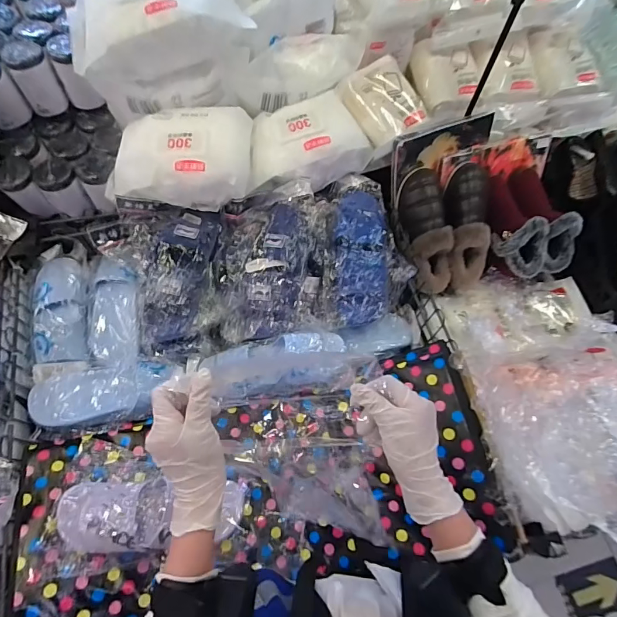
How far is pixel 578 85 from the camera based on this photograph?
1.07 m

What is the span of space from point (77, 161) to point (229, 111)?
0.33 metres

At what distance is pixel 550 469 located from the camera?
2.194ft

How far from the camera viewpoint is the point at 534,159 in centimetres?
104.6

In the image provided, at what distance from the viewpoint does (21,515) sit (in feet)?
2.13

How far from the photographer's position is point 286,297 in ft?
2.58

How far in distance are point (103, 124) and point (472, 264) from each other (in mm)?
909

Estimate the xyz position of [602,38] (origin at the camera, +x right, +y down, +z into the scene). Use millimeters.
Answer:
(836, -766, 1187)

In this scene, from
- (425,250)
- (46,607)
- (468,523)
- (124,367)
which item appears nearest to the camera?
(468,523)

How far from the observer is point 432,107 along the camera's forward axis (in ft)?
3.16

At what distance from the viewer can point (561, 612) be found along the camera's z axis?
4.650 ft

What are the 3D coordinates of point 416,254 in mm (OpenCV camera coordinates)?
(249, -122, 937)

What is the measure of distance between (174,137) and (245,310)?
37.4 cm

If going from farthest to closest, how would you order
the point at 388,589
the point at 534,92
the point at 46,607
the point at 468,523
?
the point at 534,92 → the point at 46,607 → the point at 388,589 → the point at 468,523

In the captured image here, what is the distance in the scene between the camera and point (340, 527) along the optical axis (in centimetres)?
70.4

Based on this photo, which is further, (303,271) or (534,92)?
(534,92)

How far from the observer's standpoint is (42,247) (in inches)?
34.90

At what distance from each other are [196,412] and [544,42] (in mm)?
1278

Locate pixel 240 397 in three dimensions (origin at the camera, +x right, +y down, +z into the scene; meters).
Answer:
(-0.132, 0.175, 0.780)

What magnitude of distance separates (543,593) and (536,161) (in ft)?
4.92

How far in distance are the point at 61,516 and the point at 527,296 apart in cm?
110.3

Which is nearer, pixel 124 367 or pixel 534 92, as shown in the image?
pixel 124 367

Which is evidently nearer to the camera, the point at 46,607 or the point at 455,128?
the point at 46,607
